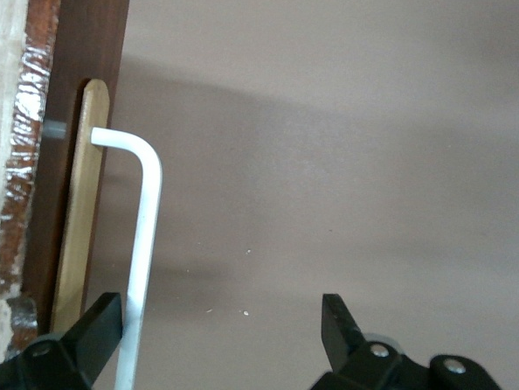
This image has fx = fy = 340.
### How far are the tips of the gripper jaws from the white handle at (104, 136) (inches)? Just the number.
3.8

